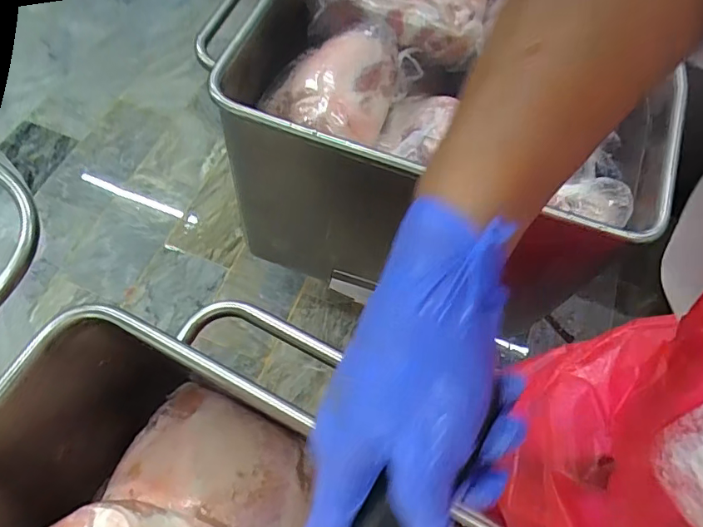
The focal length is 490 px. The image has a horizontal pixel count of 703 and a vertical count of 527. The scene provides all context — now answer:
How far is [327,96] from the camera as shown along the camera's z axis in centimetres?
76.1

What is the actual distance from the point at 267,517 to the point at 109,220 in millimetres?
997

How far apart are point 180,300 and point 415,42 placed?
836mm

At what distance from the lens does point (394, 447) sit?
182 millimetres

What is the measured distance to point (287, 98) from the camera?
31.08 inches

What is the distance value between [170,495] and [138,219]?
0.904 meters

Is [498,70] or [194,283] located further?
[194,283]

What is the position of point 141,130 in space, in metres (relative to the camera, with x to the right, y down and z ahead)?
(-0.599, -0.382, 1.396)

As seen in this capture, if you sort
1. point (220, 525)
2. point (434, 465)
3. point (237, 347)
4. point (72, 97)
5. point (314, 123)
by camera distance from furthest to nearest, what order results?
point (72, 97) > point (237, 347) > point (314, 123) > point (220, 525) > point (434, 465)

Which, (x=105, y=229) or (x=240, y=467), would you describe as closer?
(x=240, y=467)

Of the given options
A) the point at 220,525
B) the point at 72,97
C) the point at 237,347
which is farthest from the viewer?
the point at 72,97

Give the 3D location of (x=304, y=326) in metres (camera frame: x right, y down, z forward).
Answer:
(-0.124, 0.165, 1.280)

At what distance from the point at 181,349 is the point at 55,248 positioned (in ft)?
3.470

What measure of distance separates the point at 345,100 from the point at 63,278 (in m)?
0.940

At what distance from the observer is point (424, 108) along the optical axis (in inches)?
31.43

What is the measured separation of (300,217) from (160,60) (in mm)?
947

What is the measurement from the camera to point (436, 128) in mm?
766

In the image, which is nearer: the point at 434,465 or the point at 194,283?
the point at 434,465

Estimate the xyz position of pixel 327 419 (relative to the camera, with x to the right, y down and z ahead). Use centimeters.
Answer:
(-0.9, 6.1, 19.1)

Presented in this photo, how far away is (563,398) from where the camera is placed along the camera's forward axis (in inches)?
15.36

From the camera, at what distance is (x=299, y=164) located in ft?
2.354

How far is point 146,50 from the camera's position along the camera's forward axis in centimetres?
146.1

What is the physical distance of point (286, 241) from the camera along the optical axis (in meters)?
0.911
